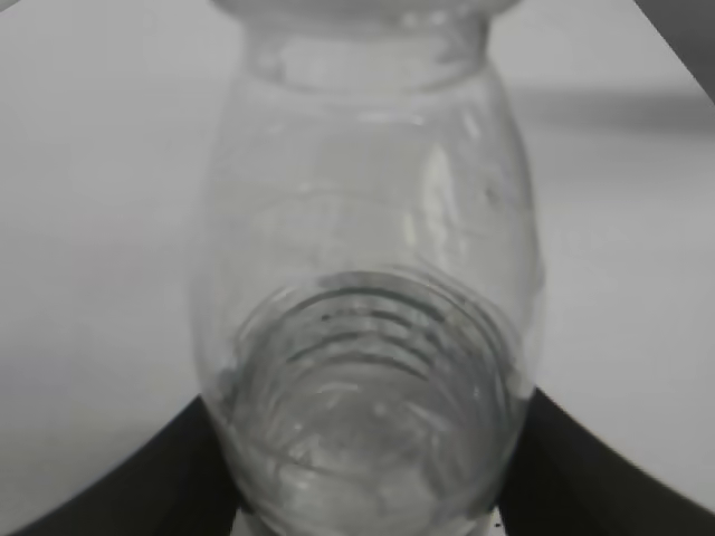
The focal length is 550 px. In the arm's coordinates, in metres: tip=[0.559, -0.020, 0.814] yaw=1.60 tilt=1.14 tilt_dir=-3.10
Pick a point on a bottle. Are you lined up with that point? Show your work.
Bottle: at (369, 270)
Where the gripper would land, going straight down: (373, 519)
Gap right in the picture ~ -0.001 m
Gap up in the picture ~ 0.106 m
Picture right, in the arm's axes = (cos(yaw), sin(yaw)) = (cos(1.60), sin(1.60)) = (-0.029, 1.000)
Picture up, in the arm's axes = (-sin(yaw), cos(yaw)) = (-1.000, -0.029)
Move = gap right * picture right + gap up * picture up = -0.001 * (-0.029, 1.000) + 0.106 * (-1.000, -0.029) = (-0.106, -0.004) m
Target = tip + move = (0.559, -0.020) + (-0.106, -0.004) = (0.453, -0.024) m
Length of the move = sqrt((-0.106)**2 + (-0.004)**2) = 0.106 m
Lined up (within 0.02 m)? 0.106 >= 0.02, so no
